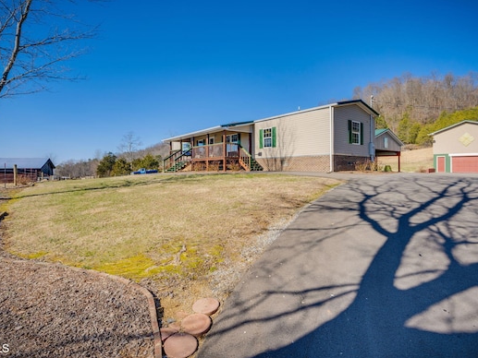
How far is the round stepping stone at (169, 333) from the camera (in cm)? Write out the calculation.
Opposite edges: (161, 339), (178, 328)
Physical size ~ 19.1 cm
Size in pixels = sqrt((178 - 161)**2 + (339 - 328)**2) = 20 px
Focal length ~ 250 px
Distance = focal length * physical size / size in pixels = 250 * 19.1 / 20 = 238.8 cm
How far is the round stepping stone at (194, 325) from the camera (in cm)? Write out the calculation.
Opposite edges: (180, 324), (211, 324)
Physical size ~ 29.6 cm
Size in pixels = 211 - 180 = 31 px
Distance = focal length * physical size / size in pixels = 250 * 29.6 / 31 = 238.7 cm
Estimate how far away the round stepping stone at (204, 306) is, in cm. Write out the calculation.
Opposite edges: (192, 306), (219, 306)
Physical size ~ 29.2 cm
Size in pixels = 219 - 192 = 27 px
Distance = focal length * physical size / size in pixels = 250 * 29.2 / 27 = 270.4 cm
